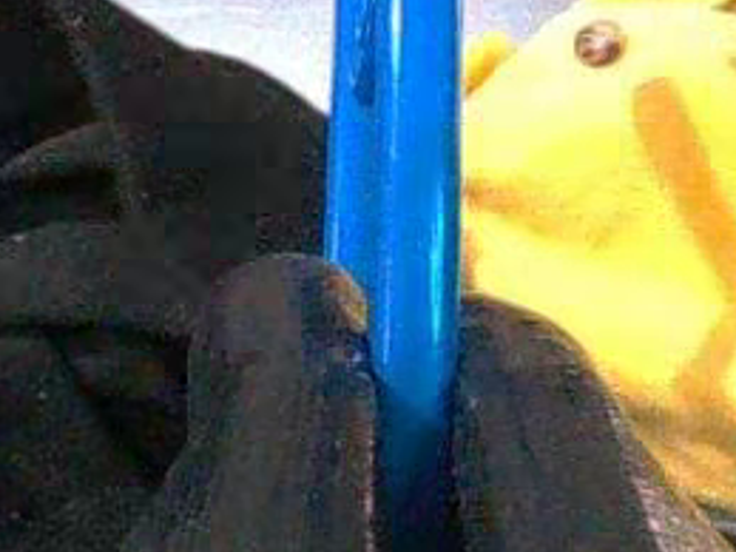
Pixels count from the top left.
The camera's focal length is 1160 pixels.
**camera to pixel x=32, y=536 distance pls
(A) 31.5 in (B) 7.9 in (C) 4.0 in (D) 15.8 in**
(B)

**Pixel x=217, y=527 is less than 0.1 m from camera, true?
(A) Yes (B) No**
(A)

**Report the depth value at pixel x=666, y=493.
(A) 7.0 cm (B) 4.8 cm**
(A)

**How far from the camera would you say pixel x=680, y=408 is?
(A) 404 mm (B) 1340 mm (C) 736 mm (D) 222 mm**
(D)

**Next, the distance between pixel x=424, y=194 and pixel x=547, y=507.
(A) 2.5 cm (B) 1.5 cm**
(A)

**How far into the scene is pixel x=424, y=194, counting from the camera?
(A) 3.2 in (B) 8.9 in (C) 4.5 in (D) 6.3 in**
(A)

